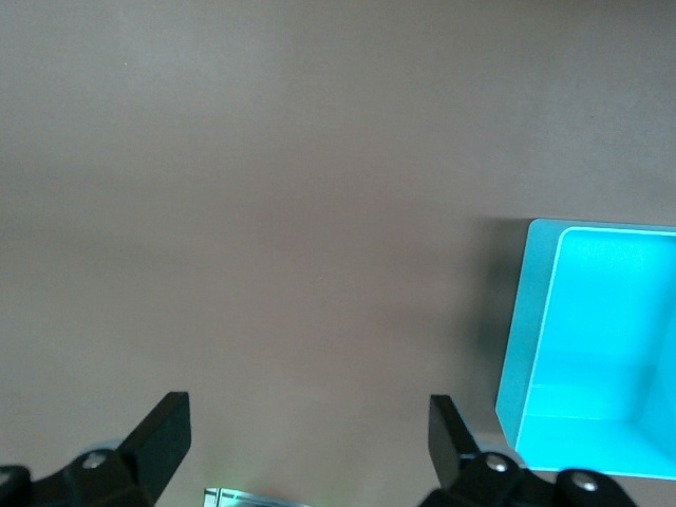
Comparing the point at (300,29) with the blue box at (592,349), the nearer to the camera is the point at (300,29).
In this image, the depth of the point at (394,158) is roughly 20.5 inches.
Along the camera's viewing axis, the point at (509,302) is 22.4 inches out.
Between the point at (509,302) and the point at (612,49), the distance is 13.2 inches.
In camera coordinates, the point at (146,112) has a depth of 20.2 inches.
